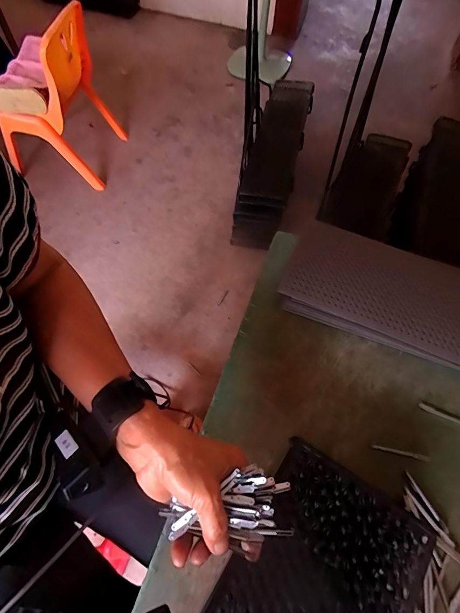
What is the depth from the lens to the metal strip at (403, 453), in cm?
40.6
